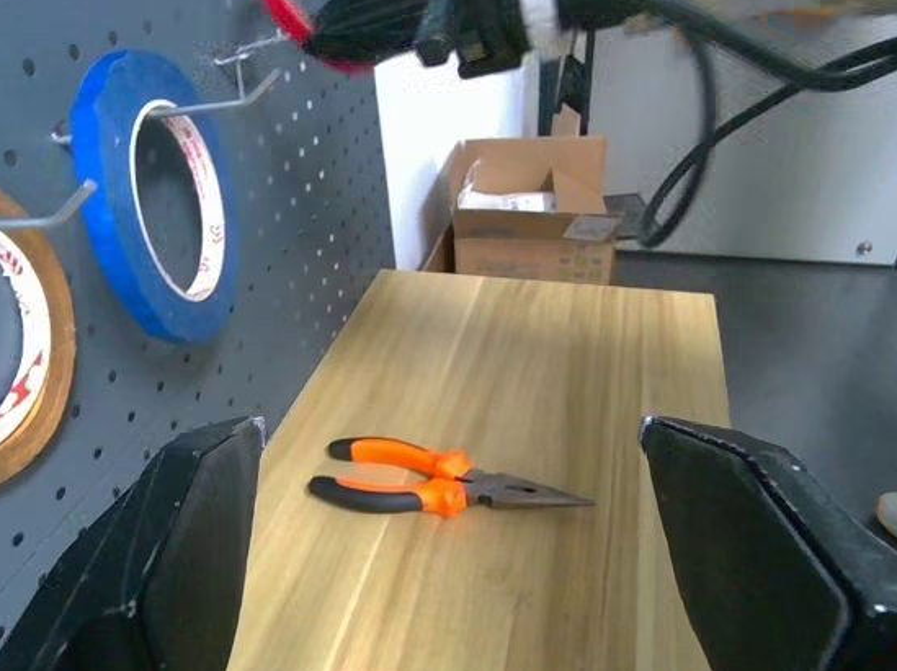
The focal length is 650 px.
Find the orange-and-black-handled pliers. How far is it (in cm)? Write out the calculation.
Pixel: (458, 485)
Endpoints: (449, 517), (453, 451)
Apparent size = √((453 − 449)² + (517 − 451)²) = 66 px
Real size ≈ 3.9 cm
Depth = focal length × real size ÷ apparent size = 650 × 3.9 ÷ 66 = 38.4 cm
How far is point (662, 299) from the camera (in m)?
0.536
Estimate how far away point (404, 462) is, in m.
0.394
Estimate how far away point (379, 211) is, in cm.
59.8
